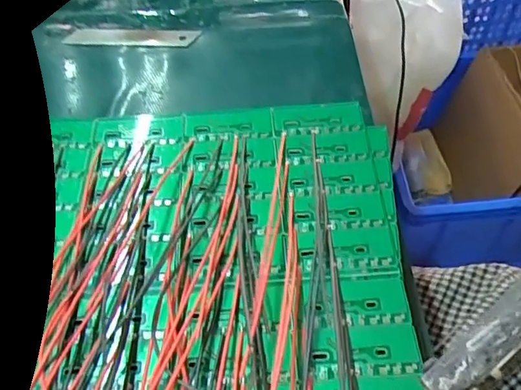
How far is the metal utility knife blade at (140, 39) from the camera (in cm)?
37.8
